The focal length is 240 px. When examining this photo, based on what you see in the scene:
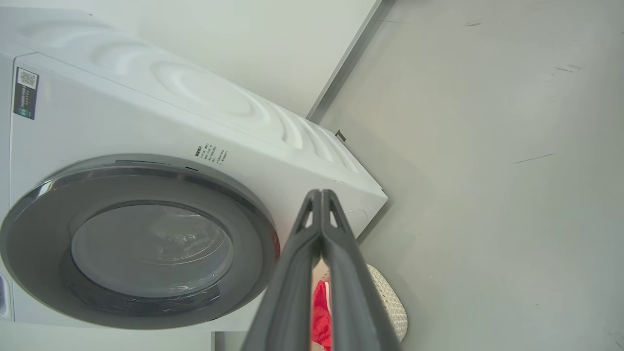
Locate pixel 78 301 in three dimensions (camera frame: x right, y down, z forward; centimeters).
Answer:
(-36.3, 20.0, 36.3)

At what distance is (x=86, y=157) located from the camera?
276 millimetres

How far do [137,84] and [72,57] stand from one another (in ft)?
0.223

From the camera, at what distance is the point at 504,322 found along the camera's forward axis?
0.298 meters

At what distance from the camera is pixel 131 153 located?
11.39 inches

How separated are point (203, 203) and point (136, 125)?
0.126 m

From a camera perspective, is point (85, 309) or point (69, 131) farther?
point (85, 309)

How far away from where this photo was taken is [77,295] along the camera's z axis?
0.361 m

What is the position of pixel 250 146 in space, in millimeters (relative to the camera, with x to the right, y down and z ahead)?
(-81, -38, 333)

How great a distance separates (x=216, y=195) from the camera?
1.066 feet

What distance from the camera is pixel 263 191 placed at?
37.3 cm

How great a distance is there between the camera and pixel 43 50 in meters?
0.238

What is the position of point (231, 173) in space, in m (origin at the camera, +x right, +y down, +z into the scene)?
(-0.110, -0.001, 0.343)

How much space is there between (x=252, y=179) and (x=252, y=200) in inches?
1.25

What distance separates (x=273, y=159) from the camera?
0.348 metres

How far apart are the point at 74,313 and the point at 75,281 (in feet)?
0.208

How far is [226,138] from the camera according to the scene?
0.318m

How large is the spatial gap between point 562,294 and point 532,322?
0.050m

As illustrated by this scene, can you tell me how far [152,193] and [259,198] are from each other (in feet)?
0.462

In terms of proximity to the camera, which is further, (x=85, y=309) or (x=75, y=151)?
(x=85, y=309)
